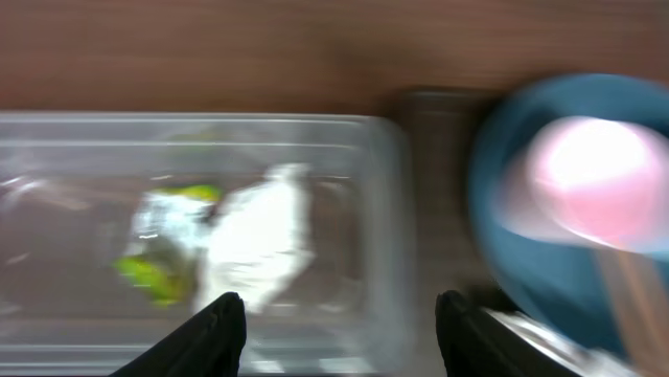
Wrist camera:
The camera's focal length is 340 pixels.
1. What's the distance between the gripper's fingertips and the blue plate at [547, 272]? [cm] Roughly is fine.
Around 24cm, I'd say.
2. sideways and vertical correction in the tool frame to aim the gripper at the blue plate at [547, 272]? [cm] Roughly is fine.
Move 17cm to the right and 11cm down.
